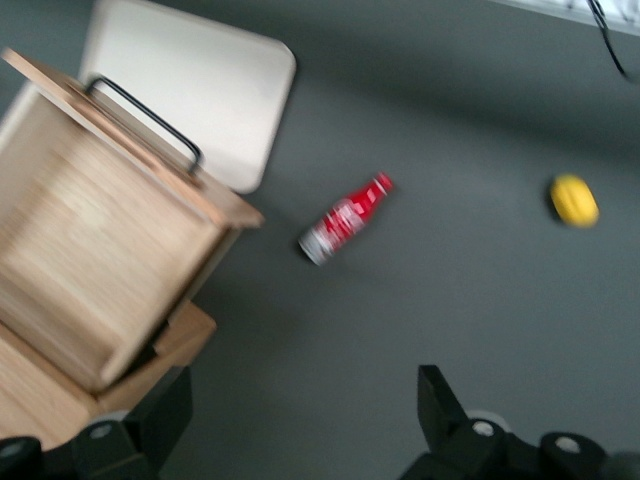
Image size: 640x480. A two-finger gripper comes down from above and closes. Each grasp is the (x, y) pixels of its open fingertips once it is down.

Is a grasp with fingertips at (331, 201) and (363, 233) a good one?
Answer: Yes

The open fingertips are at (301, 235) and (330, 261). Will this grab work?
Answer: No

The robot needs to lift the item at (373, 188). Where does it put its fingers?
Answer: [[334, 201], [361, 232]]

